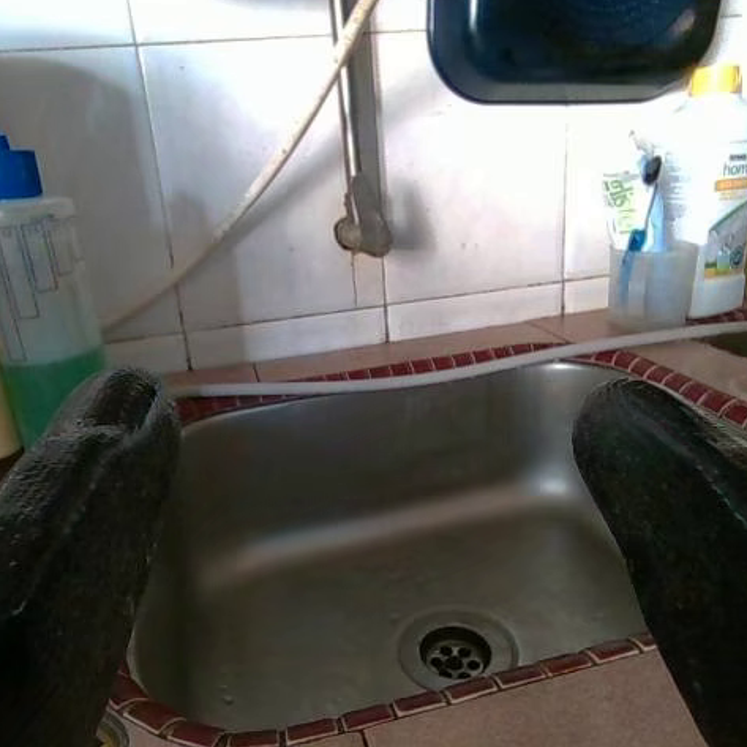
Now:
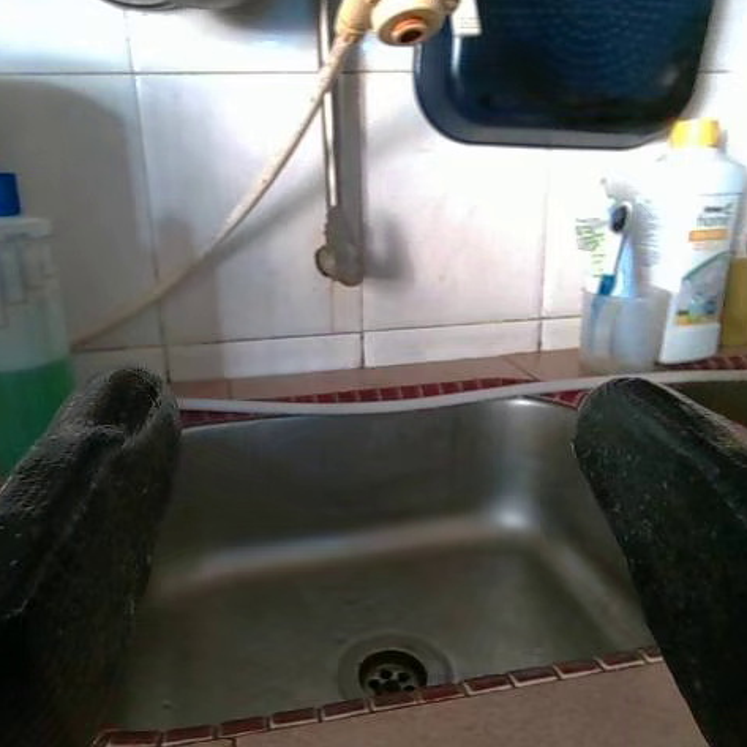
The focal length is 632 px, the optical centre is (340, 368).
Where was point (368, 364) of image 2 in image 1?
[393, 337]
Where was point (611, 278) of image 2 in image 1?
[643, 233]
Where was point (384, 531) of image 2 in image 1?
[424, 507]
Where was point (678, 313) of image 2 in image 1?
[706, 266]
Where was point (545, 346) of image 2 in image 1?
[569, 309]
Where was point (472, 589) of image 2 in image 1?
[521, 559]
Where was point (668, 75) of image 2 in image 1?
[687, 21]
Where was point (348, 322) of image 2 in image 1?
[371, 296]
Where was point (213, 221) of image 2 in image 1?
[229, 198]
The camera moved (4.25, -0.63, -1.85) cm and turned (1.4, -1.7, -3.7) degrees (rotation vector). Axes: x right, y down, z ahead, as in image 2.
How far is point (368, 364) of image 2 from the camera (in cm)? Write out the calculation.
Same point in image 1: (393, 337)
Lens distortion: small
Corrected for the turn = (393, 337) rotated by (-1.4, 1.7, 3.7) degrees = (413, 356)
Disparity in x = 413 - 368 = 45 px
Pixels from centre = 413 - 340 = 73 px
Depth = (focal length * move right - pixels from centre * move ahead) / disparity = (632 * 4.25 - 73 * (-1.85)) / 45 = (2686 - (-135.05)) / 45 = 2821.05 / 45 = 62.7 cm
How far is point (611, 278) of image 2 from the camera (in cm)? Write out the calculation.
Same point in image 1: (643, 233)
Lens distortion: small
Corrected for the turn = (643, 233) rotated by (-1.4, 1.7, 3.7) degrees = (673, 268)
Disparity in x = 673 - 611 = 62 px
Pixels from centre = 673 - 340 = 333 px
Depth = (focal length * move right - pixels from centre * move ahead) / disparity = (632 * 4.25 - 333 * (-1.85)) / 62 = (2686 - (-616.05)) / 62 = 3302.05 / 62 = 53.3 cm
